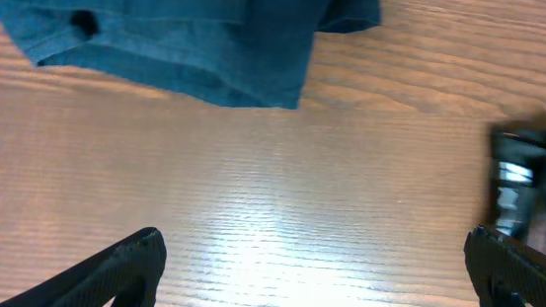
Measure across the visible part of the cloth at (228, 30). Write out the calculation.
True size ≈ 26.2 cm
Endpoints: (6, 30), (360, 30)
Size in pixels = 360 - 6 = 354 px
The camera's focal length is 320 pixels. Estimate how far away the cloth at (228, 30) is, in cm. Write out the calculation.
Depth = focal length × true size / size in pixels = 320 × 26.2 / 354 = 23.7 cm
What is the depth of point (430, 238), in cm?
29.8
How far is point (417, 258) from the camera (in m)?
0.297
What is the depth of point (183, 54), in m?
0.252
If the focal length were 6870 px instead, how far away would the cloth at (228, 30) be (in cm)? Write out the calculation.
Depth = focal length × true size / size in pixels = 6870 × 26.2 / 354 = 508.5 cm
